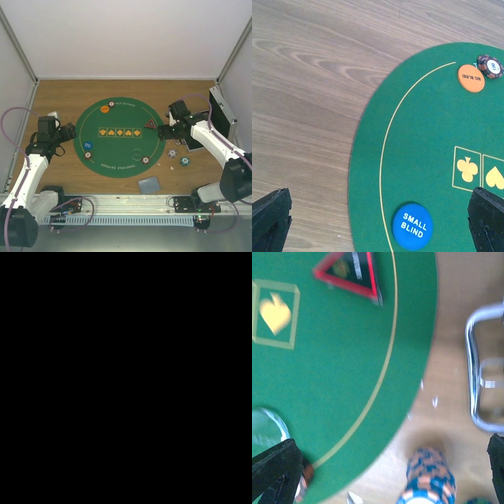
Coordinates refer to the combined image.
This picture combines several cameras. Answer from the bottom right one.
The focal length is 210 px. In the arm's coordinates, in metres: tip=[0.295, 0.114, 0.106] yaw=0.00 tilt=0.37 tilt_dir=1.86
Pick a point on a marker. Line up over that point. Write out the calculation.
Marker: pixel (357, 264)
Where the gripper would land: (406, 402)
Offset right in the picture ~ -0.040 m
Offset up in the picture ~ 0.122 m
Picture right, in the arm's axes = (cos(yaw), sin(yaw)) = (cos(0.00), sin(0.00)) = (1.000, 0.000)
Picture up, in the arm's axes = (-sin(yaw), cos(yaw)) = (0.000, 1.000)
Move = offset right * picture right + offset up * picture up = -0.040 * (1.000, 0.000) + 0.122 * (0.000, 1.000) = (-0.040, 0.122) m
Goal = tip + move = (0.295, 0.114) + (-0.040, 0.122) = (0.255, 0.236) m
Distance to move = sqrt((-0.040)**2 + 0.122**2) = 0.128 m
Lined up already (within 0.02 m)? 0.128 >= 0.02, so no
